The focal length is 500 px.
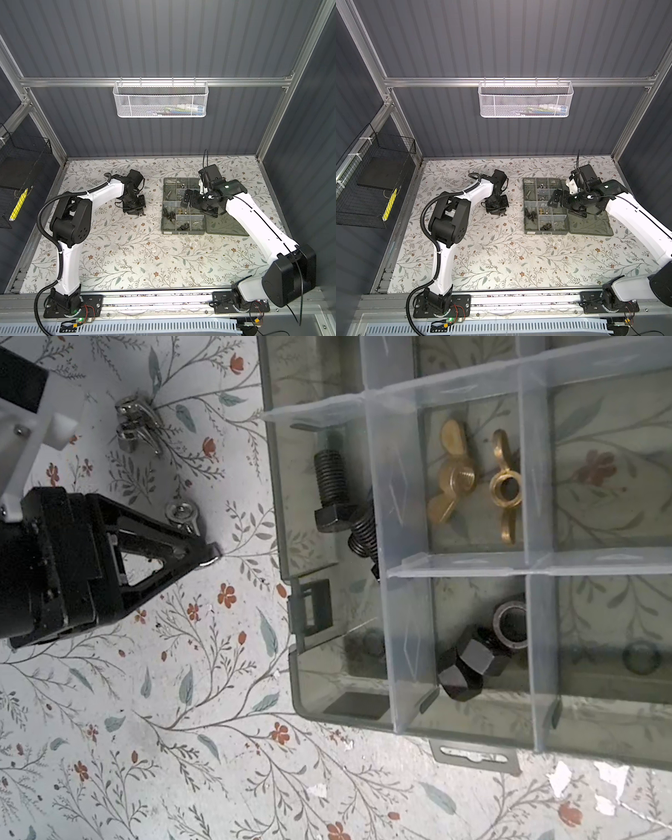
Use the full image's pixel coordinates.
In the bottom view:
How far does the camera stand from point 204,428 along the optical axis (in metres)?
0.34

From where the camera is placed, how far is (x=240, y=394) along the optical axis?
0.32 m

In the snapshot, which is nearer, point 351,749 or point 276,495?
point 276,495

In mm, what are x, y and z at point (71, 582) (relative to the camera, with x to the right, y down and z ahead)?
(-127, -3, 261)

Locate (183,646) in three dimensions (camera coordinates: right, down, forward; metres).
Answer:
(-0.110, 0.040, 0.387)

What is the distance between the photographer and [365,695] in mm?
286

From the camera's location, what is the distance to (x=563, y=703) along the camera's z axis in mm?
237

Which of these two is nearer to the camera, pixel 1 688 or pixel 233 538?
pixel 233 538

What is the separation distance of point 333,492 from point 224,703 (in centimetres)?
17.9

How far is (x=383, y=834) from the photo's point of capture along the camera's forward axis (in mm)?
317

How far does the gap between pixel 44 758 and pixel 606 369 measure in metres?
0.56

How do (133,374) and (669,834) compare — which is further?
(133,374)

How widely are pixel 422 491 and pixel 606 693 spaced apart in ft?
0.43

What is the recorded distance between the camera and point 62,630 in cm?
28.3

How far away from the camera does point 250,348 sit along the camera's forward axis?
31.3 cm

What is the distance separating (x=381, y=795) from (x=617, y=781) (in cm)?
13.9

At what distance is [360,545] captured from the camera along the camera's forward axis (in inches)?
10.88
